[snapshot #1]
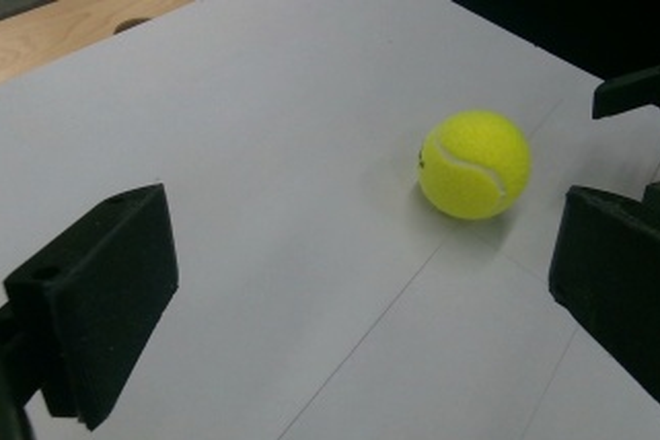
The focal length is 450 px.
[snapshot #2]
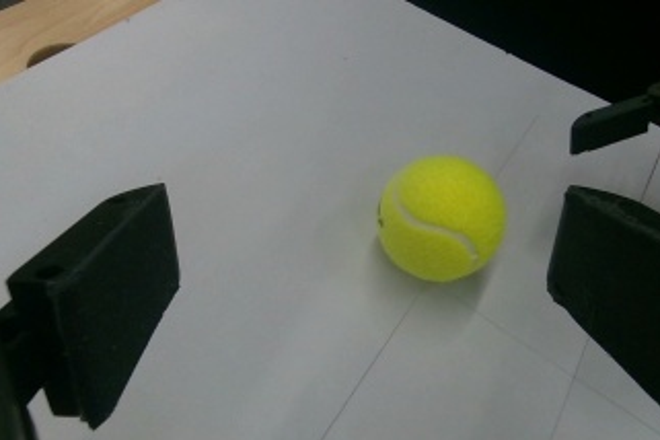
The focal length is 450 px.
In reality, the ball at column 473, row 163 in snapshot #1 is 6.3 centimeters wide.
